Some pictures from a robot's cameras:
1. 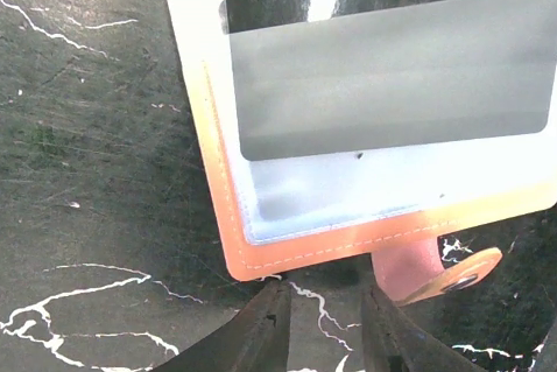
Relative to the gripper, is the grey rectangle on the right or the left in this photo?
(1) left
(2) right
(2)
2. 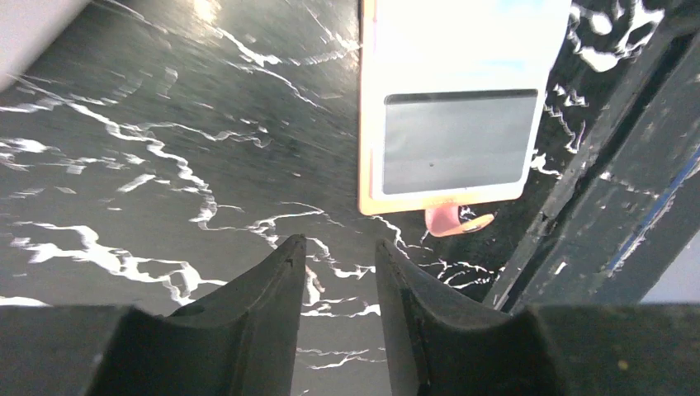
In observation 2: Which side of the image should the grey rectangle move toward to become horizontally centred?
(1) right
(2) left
(2)
